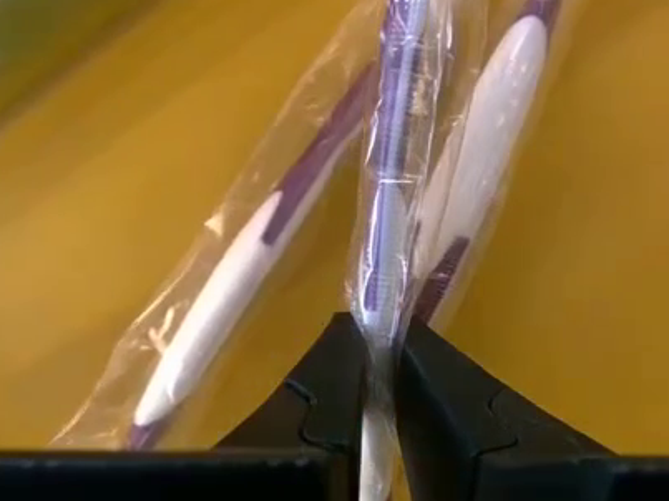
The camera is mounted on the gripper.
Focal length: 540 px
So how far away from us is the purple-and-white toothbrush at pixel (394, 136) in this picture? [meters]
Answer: 0.103 m.
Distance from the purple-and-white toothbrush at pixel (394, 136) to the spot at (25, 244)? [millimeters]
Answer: ~89 mm
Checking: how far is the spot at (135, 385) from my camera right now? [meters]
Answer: Its depth is about 0.119 m.
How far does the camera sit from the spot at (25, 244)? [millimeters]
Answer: Somewhere near 124 mm.
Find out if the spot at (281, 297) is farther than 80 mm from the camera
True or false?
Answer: True
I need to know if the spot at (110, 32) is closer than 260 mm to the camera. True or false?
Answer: True
